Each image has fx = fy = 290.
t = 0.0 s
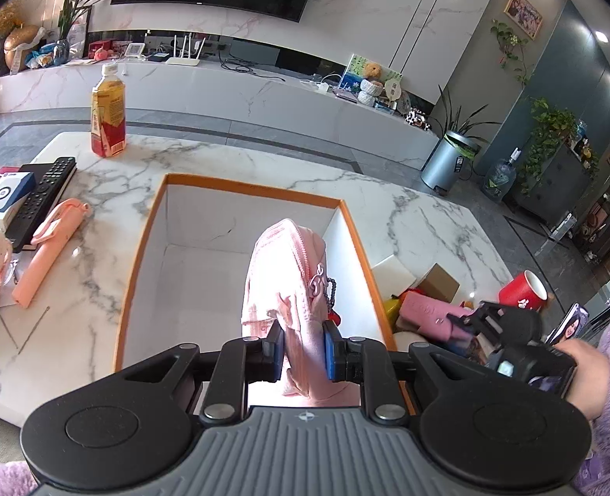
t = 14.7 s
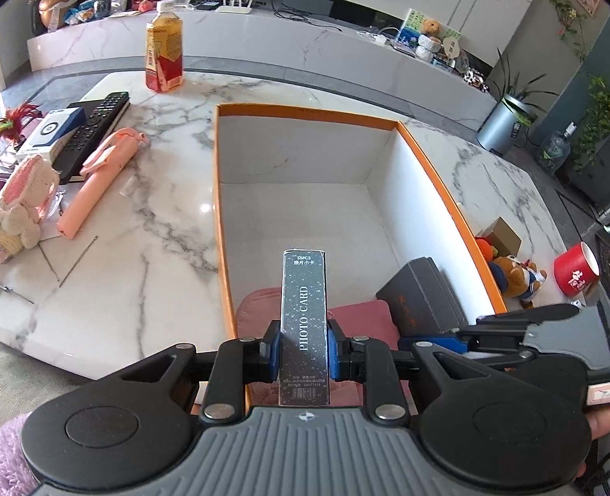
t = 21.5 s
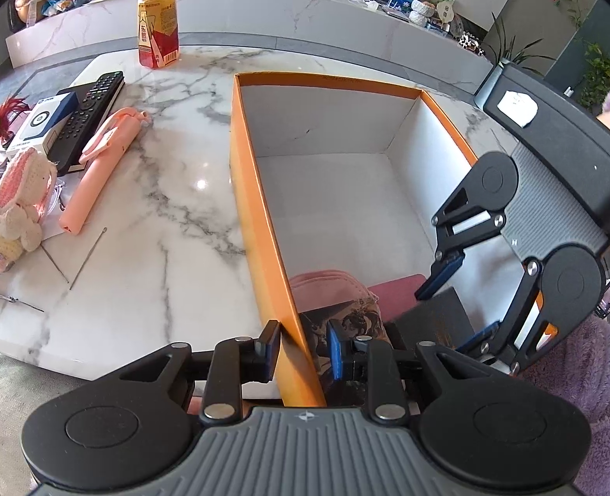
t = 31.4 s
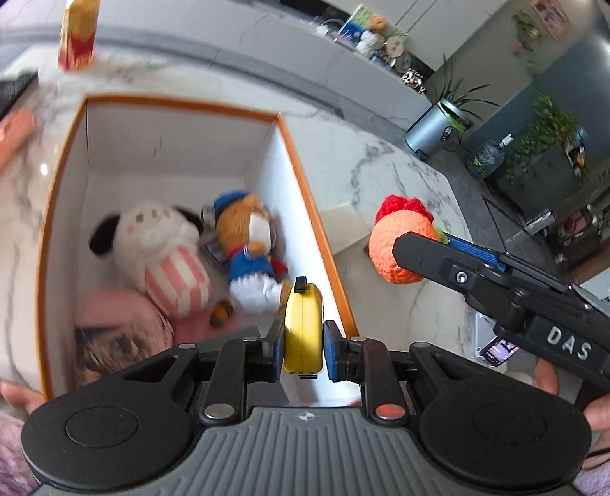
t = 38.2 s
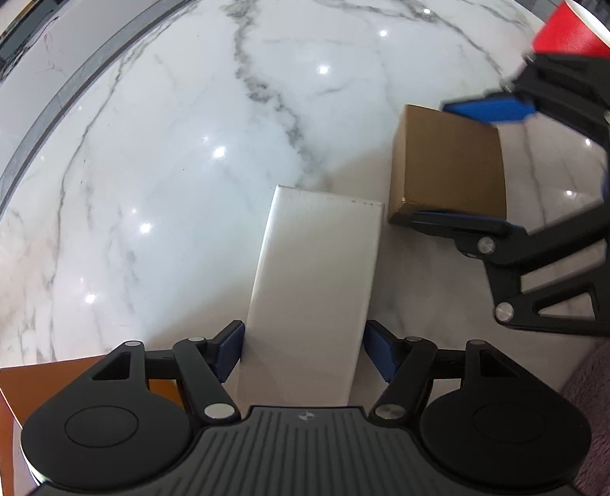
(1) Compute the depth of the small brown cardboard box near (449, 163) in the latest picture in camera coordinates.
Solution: Somewhere near 137 millimetres.
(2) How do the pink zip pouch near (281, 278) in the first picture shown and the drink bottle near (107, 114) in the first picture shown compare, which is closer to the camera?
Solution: The pink zip pouch is closer.
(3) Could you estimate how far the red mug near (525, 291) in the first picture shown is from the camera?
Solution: I'd estimate 475 millimetres.
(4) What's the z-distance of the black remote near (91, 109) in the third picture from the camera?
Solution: About 302 millimetres.
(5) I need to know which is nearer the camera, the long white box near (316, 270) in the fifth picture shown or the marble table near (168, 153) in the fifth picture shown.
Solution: Should be the long white box.
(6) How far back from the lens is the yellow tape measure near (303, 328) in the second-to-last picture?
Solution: I'd say 131 millimetres.
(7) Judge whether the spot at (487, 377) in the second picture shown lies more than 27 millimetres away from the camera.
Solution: Yes.
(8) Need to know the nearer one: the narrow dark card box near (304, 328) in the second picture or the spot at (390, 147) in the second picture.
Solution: Going with the narrow dark card box near (304, 328) in the second picture.
